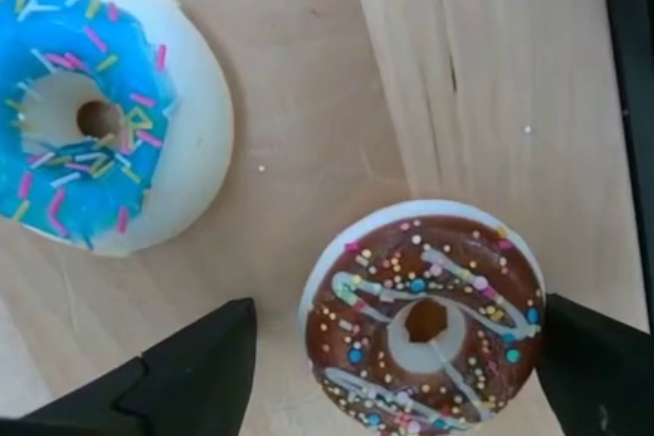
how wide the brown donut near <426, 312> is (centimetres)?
4.3cm
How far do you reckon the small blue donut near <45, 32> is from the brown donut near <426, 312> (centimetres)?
8.1cm
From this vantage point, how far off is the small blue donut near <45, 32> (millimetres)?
75mm
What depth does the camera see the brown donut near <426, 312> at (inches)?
3.7in
